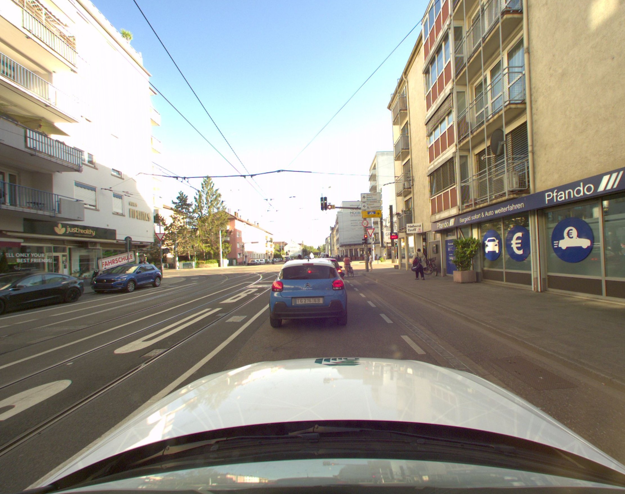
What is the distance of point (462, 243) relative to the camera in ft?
35.9

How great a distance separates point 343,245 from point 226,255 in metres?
30.7

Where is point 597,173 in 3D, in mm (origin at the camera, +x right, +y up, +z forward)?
(6706, 1700, 5923)

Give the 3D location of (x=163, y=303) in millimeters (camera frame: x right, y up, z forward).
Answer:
(-5391, -2048, 10375)

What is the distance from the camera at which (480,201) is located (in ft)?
35.7

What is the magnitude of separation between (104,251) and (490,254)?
28.5m

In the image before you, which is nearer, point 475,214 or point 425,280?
point 475,214

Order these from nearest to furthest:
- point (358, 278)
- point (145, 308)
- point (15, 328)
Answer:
point (15, 328)
point (145, 308)
point (358, 278)

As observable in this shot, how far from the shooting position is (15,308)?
1074cm

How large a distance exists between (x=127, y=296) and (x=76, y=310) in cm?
410

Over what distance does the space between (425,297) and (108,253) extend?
77.8ft

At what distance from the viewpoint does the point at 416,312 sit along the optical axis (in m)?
6.77

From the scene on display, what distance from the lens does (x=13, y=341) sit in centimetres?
599

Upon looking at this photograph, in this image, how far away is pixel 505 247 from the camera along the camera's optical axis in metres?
9.29

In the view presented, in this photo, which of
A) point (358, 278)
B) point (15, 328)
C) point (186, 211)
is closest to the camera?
point (15, 328)

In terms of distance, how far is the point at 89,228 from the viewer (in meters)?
18.8

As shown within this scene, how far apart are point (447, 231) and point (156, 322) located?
13.5 metres

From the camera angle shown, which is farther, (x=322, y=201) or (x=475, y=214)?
(x=322, y=201)

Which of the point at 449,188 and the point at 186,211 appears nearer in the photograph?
the point at 449,188

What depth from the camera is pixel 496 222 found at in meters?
11.3

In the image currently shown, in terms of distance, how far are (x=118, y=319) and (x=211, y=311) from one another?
230 cm

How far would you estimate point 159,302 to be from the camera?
421 inches

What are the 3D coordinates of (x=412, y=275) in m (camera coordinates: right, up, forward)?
(6.01, -1.68, 15.73)
